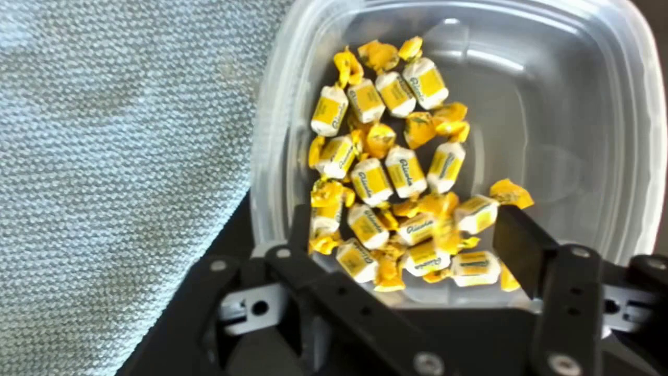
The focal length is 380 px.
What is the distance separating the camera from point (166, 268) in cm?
20.5

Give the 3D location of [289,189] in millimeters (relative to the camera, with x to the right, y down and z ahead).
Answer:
(-23, 0, 188)

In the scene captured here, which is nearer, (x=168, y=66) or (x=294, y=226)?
(x=294, y=226)

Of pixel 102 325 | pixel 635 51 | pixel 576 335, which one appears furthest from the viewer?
pixel 102 325

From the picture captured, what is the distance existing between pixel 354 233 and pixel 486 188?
0.077 meters

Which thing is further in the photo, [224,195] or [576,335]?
[224,195]

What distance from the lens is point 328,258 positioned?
0.685 feet

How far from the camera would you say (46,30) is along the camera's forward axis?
0.204 metres

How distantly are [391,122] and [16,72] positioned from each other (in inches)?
7.91

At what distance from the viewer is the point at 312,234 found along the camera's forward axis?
200mm

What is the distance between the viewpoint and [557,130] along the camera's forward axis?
0.686 ft

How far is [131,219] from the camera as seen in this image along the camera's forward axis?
207 millimetres

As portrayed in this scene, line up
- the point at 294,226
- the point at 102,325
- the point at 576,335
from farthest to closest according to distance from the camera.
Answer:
the point at 102,325 > the point at 294,226 > the point at 576,335

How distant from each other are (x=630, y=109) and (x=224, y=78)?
204 millimetres

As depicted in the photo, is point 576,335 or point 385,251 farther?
point 385,251

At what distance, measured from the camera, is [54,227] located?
206mm

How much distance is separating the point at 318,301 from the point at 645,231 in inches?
6.77

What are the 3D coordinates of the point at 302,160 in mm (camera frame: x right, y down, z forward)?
(-18, -15, 203)

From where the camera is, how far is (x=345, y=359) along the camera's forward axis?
8.1 centimetres

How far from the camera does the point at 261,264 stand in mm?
119

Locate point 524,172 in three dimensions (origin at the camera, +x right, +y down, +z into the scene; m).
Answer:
(0.104, -0.009, 0.213)

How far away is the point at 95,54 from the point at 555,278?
23.4 centimetres

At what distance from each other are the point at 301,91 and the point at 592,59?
147mm
